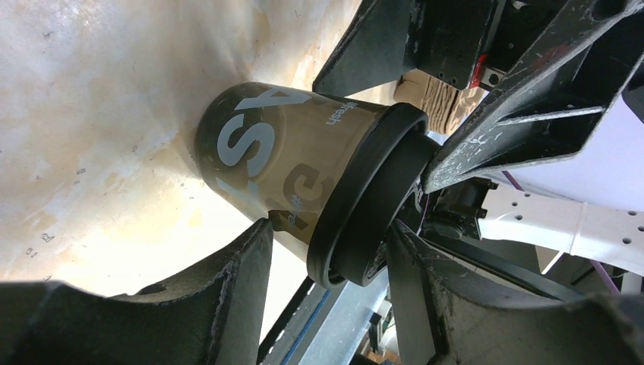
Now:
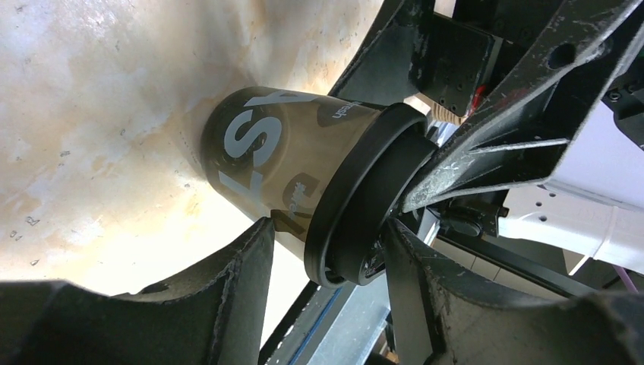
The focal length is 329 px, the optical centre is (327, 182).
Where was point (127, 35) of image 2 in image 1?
[143, 56]
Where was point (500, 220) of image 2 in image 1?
[480, 221]
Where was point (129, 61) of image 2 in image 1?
[143, 81]
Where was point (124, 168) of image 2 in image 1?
[134, 183]
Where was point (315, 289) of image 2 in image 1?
[305, 294]
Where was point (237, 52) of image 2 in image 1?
[242, 69]
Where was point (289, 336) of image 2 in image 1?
[280, 341]
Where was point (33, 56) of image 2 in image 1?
[57, 80]
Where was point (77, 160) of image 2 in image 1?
[91, 177]
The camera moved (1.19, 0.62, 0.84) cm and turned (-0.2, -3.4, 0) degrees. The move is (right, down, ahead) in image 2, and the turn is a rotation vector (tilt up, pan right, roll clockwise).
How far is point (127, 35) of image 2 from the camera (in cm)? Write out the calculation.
In image 1: (143, 56)
Lens distortion: small
With the camera's turn undone = (143, 56) rotated by (0.2, 3.4, 0) degrees = (168, 59)
Disparity in x = 168 - 127 = 41 px
Pixels from centre = 168 - 327 = -159 px
Depth = (focal length * move right - pixels from centre * move ahead) / disparity = (329 * 1.19 - (-159) * 0.84) / 41 = (391.51 - (-133.56)) / 41 = 525.07 / 41 = 12.8 cm
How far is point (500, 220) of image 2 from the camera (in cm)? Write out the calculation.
In image 1: (480, 221)
Lens distortion: small
With the camera's turn undone = (480, 221) rotated by (0.2, 3.4, 0) degrees = (504, 221)
Disparity in x = 504 - 500 = 4 px, too small to triangulate
Depth ~ 41.4 cm
